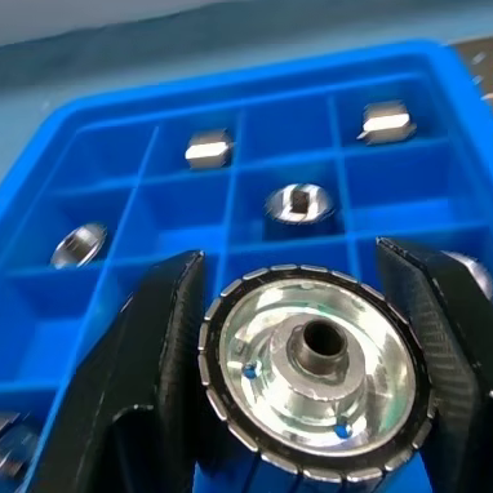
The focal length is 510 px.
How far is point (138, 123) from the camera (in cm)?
28.0
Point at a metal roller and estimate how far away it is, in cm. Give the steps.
Position in the image: (311, 365)
Endpoints: (202, 383), (428, 378)
Apparent span = sqrt((428 - 202)^2 + (383 - 378)^2) = 226 px
Actual span ≈ 3.4 cm
Depth = focal length * actual span / apparent span = 510 * 3.4 / 226 = 7.7 cm
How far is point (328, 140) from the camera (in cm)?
27.2
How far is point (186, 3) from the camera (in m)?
0.517
